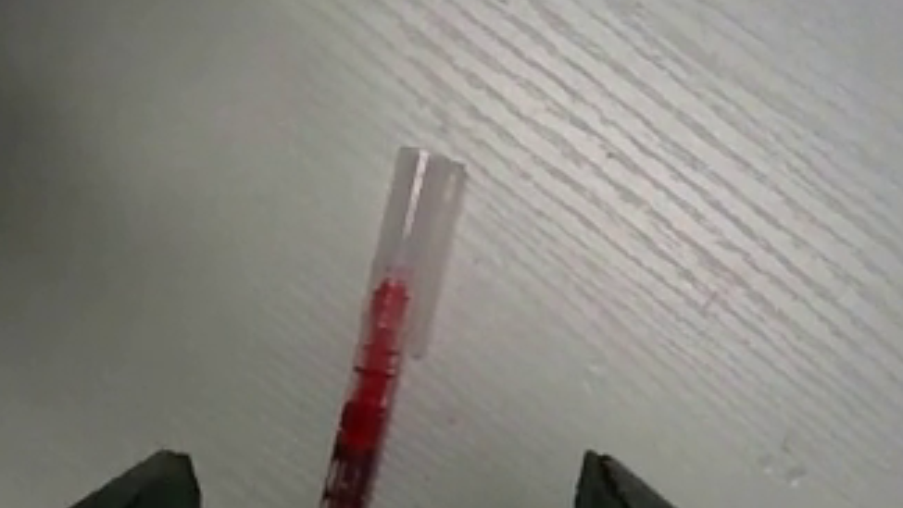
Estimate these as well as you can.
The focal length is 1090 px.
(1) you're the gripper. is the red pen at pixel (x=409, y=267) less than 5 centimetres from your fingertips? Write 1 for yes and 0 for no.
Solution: 0
